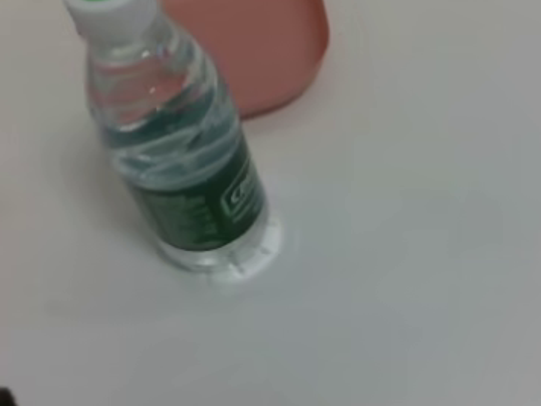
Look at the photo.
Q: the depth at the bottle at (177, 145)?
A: 356 millimetres
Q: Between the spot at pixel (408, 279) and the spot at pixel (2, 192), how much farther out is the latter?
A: 73 millimetres
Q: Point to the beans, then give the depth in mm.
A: Not found
